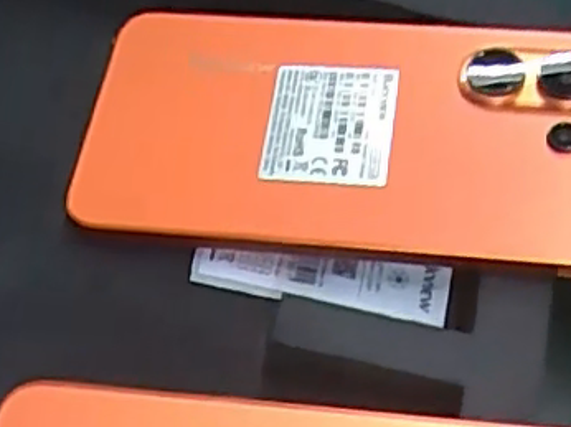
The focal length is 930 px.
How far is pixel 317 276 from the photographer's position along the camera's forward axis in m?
0.264

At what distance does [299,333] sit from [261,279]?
0.032 meters

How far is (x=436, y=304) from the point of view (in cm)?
26.1

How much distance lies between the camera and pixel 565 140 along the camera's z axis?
0.248 meters

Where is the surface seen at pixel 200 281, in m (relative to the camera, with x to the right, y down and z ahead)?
(-0.024, 0.019, 0.262)

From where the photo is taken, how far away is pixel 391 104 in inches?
10.38

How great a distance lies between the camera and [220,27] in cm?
28.5

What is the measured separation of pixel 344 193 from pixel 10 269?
0.091 meters

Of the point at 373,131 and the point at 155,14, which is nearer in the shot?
the point at 373,131

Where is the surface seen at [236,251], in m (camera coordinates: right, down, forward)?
(-0.013, 0.011, 0.261)

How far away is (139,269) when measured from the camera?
0.261 m

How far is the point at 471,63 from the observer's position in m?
0.262

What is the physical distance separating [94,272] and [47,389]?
3.9 centimetres

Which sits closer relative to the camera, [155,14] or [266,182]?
[266,182]

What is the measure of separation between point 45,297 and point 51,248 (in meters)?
0.014

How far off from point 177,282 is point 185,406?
45 millimetres

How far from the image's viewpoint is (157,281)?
0.260 m

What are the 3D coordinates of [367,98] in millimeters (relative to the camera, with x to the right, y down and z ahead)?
(23, -32, 262)

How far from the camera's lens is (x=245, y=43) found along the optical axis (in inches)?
11.08

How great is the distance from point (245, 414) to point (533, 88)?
120 mm
